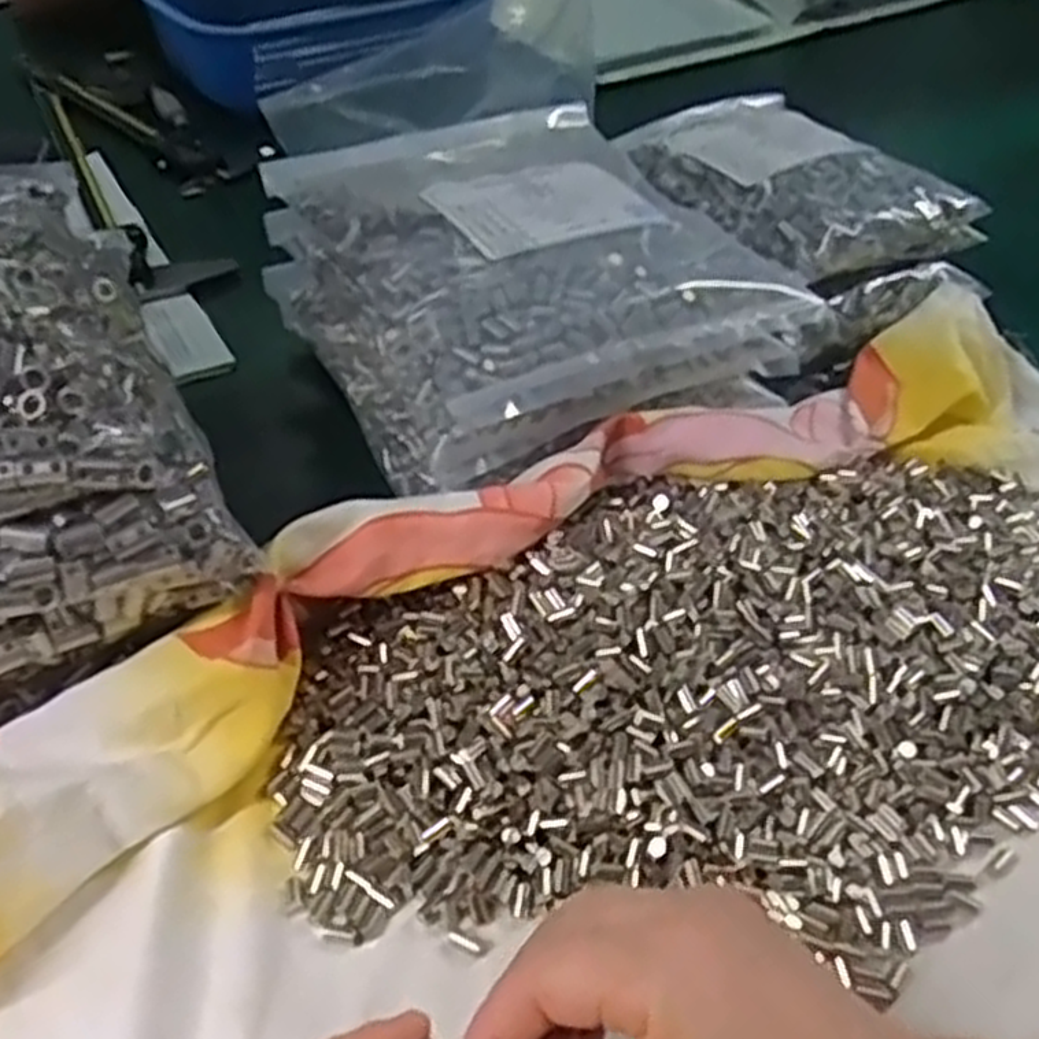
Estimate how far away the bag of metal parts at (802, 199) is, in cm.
57.9
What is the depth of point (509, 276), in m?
0.48
